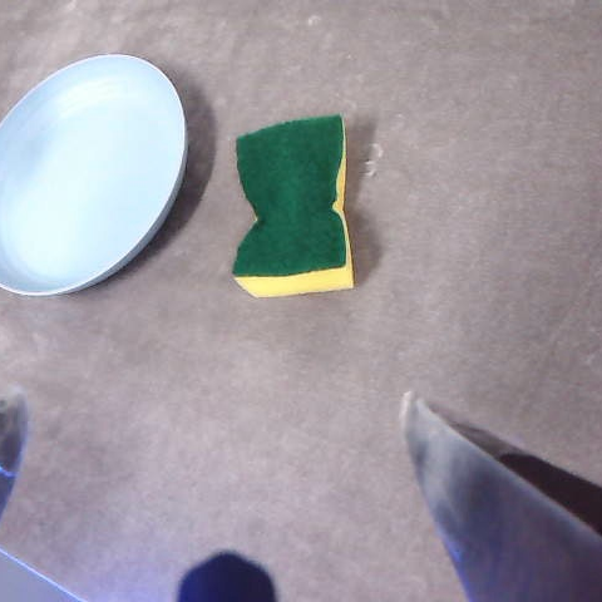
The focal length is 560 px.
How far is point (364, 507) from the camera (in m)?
0.29
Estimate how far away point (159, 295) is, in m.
0.38
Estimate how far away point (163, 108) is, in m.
0.41
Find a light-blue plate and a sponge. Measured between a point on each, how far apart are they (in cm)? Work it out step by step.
Light-blue plate: at (78, 172), depth ≈ 44.6 cm
Sponge: at (296, 247), depth ≈ 31.1 cm
Offset in the image plane ≈ 16.9 cm
Depth offset = 44.6 - 31.1 = 13.5 cm
Distance = sqrt(offset in the image plane^2 + depth offset^2) = sqrt(16.9^2 + 13.5^2) = 21.6 cm
